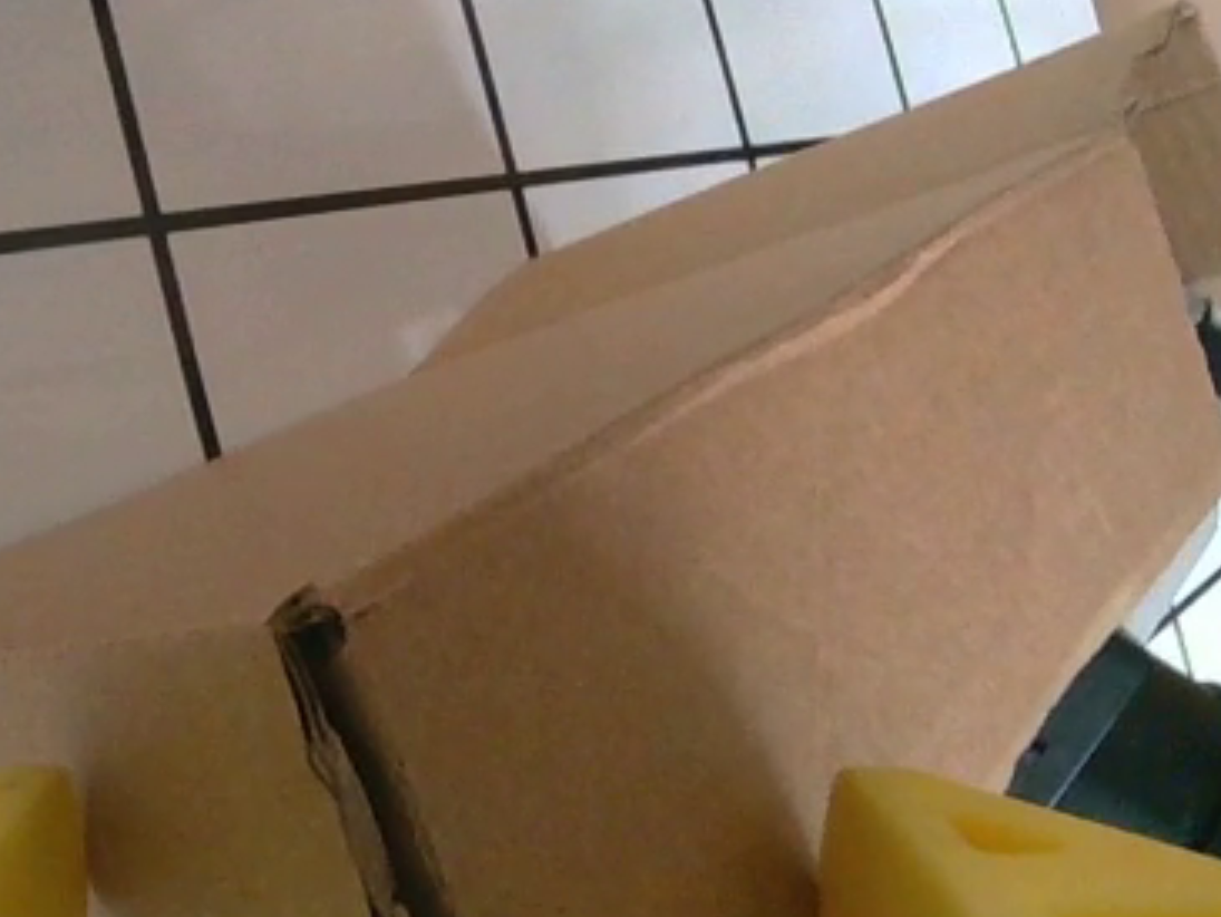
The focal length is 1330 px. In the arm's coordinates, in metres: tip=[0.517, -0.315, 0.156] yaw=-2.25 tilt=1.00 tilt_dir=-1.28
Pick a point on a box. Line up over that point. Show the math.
Box: pixel (453, 704)
Where the gripper would land: (448, 827)
Gap right in the image: about -0.013 m
Gap up in the image: about 0.008 m
Image right, in the arm's axes = (cos(yaw), sin(yaw)) = (cos(-2.25), sin(-2.25)) = (-0.628, -0.778)
Image up, in the arm's axes = (-sin(yaw), cos(yaw)) = (0.778, -0.628)
Move = gap right * image right + gap up * image up = -0.013 * (-0.628, -0.778) + 0.008 * (0.778, -0.628) = (0.014, 0.005) m
Goal = tip + move = (0.517, -0.315) + (0.014, 0.005) = (0.531, -0.310) m
Length of the move = sqrt(0.014^2 + 0.005^2) = 0.015 m
Lined up before the move (within 0.02 m)? 0.015 < 0.02, so yes
